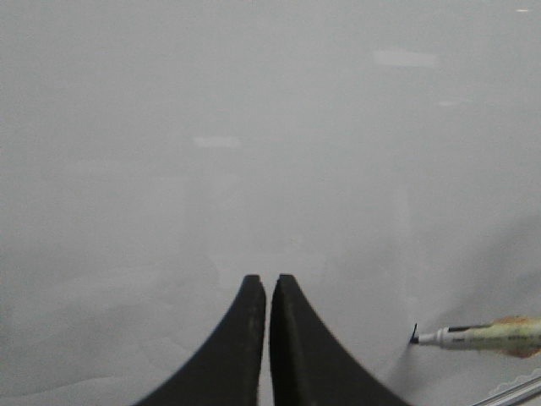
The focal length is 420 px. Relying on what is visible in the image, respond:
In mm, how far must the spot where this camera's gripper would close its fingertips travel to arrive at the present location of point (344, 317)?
163

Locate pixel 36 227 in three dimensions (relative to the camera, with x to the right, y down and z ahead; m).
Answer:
(-0.096, 0.017, 0.172)

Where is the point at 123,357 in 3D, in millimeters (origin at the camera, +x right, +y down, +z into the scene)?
(-71, 83, 204)

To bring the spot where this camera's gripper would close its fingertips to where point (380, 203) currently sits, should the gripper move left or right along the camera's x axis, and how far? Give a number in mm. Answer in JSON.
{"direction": "right", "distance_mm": 66}

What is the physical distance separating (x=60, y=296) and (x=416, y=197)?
0.202m

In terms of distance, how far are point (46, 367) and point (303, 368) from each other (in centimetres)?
16.5

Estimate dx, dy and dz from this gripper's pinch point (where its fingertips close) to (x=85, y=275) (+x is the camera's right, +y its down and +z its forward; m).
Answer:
(-0.079, 0.005, 0.064)

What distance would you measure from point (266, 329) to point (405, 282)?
0.116 meters

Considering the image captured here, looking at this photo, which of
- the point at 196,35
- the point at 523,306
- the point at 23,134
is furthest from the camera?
the point at 523,306

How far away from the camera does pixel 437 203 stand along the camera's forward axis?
0.885ft

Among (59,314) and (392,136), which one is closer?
(59,314)

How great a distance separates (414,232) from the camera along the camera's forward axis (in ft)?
0.870

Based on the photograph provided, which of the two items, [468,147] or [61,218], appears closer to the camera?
[61,218]

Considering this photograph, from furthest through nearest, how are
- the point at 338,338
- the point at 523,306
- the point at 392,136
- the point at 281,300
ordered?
the point at 523,306, the point at 338,338, the point at 392,136, the point at 281,300

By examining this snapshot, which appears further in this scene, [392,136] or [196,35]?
[392,136]

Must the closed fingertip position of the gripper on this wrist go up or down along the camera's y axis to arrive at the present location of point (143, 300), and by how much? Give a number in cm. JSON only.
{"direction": "down", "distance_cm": 2.1}

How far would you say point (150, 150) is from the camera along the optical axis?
0.186 metres

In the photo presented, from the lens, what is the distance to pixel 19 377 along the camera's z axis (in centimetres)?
18.4

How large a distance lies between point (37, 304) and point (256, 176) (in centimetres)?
11.1

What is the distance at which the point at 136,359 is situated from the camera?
207mm

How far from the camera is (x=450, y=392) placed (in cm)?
36.2

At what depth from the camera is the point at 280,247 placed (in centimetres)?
22.7

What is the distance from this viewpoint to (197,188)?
0.199 meters

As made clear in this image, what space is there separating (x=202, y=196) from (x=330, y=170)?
0.074 meters

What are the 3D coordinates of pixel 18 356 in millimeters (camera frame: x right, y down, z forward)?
(-108, 73, 180)

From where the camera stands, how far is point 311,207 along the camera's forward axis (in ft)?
0.759

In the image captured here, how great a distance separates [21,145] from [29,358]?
3.64 inches
